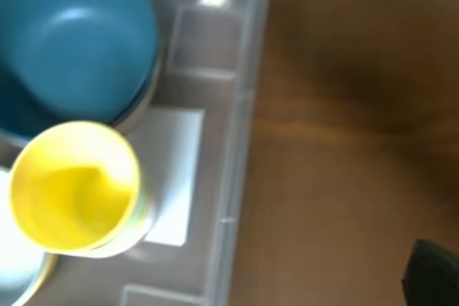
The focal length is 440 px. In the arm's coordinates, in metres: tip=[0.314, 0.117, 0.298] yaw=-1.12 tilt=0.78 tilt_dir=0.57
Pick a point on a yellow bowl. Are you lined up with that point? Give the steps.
Yellow bowl: pixel (76, 169)
Spot straight below the gripper: (224, 271)
Error right in the image ≈ -0.093 m
Error up in the image ≈ 0.061 m
Image right, in the arm's axes = (cos(yaw), sin(yaw)) = (cos(-1.12), sin(-1.12)) = (0.436, -0.900)
Image up, in the arm's axes = (-sin(yaw), cos(yaw)) = (0.900, 0.436)
Move = error right × image right + error up × image up = -0.093 × (0.436, -0.900) + 0.061 × (0.900, 0.436) = (0.014, 0.110) m
New position = tip + move = (0.314, 0.117) + (0.014, 0.110) = (0.328, 0.227) m
Length of the move = √(0.014² + 0.110²) = 0.111 m
Lined up (within 0.02 m)? 0.111 ≥ 0.02, so no
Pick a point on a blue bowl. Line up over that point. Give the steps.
Blue bowl: pixel (58, 44)
Spot straight below the gripper: (224, 271)
Error right in the image ≈ -0.154 m
Error up in the image ≈ 0.199 m
Image right, in the arm's axes = (cos(yaw), sin(yaw)) = (cos(-1.12), sin(-1.12)) = (0.436, -0.900)
Image up, in the arm's axes = (-sin(yaw), cos(yaw)) = (0.900, 0.436)
Move = error right × image right + error up × image up = -0.154 × (0.436, -0.900) + 0.199 × (0.900, 0.436) = (0.112, 0.225) m
New position = tip + move = (0.314, 0.117) + (0.112, 0.225) = (0.426, 0.342) m
Length of the move = √(0.112² + 0.225²) = 0.251 m
Already lined up (within 0.02 m)? 0.251 ≥ 0.02, so no
